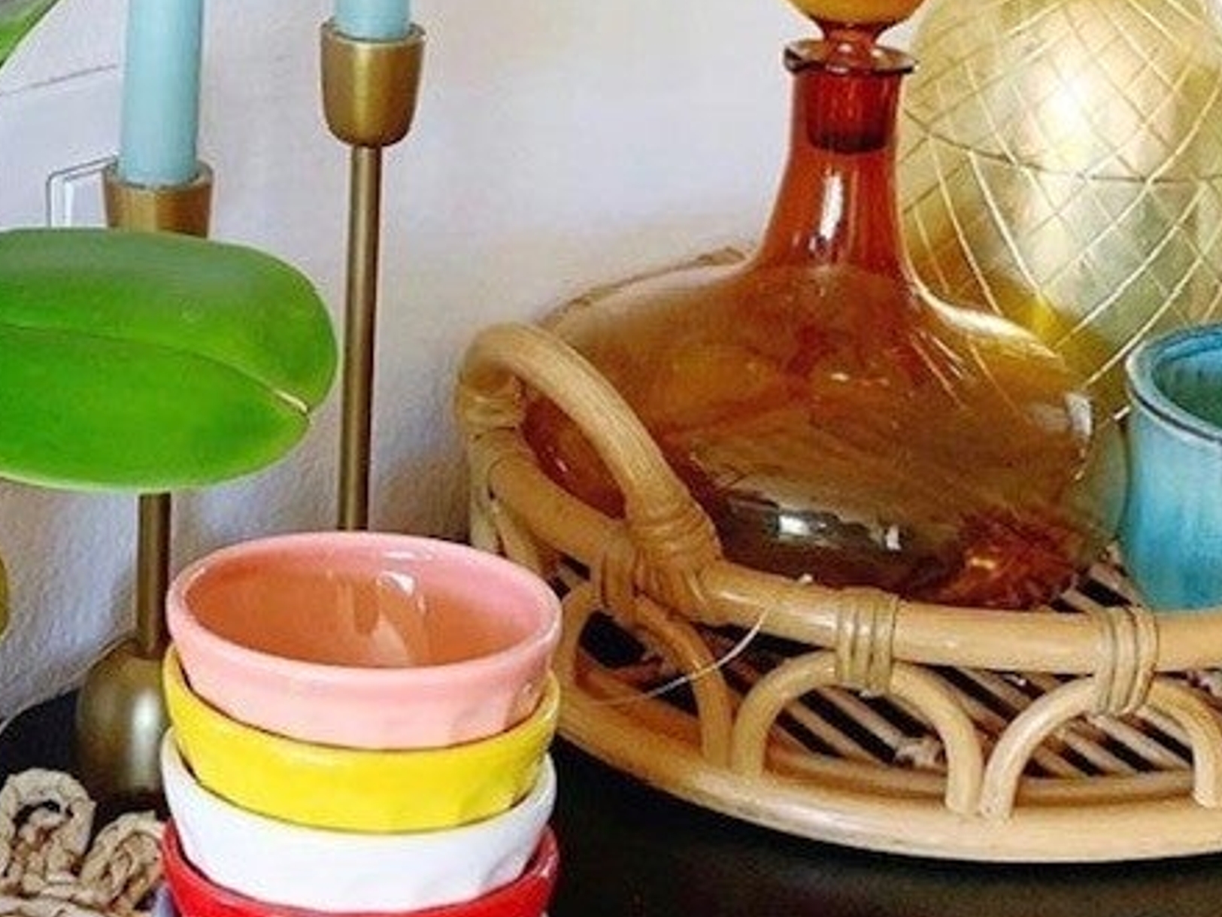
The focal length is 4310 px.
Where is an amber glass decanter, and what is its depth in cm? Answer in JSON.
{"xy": [843, 339], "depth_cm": 126.7}
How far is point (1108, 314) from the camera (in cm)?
136.2
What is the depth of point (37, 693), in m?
1.309
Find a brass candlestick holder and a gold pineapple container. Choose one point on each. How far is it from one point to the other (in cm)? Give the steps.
Brass candlestick holder: at (147, 645), depth ~ 120.8 cm
Gold pineapple container: at (1102, 55), depth ~ 134.8 cm
Gap in the image plane ~ 34.1 cm
Depth gap = 134.8 - 120.8 = 14.0 cm
Distance = sqrt(gap in the image plane**2 + depth gap**2) = sqrt(34.1**2 + 14.0**2) = 36.9 cm
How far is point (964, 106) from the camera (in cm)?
137.8
